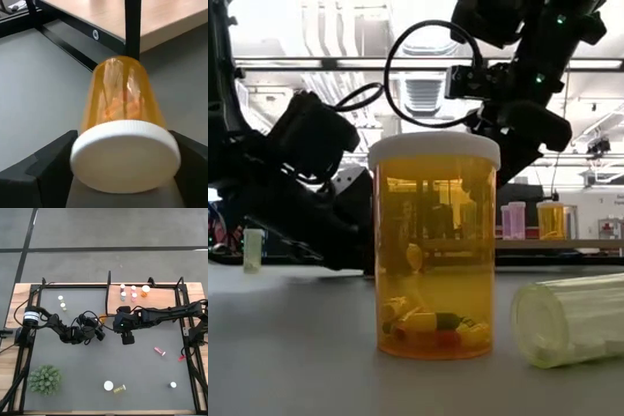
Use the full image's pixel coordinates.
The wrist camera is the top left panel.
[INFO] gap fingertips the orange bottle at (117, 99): 3.1 cm
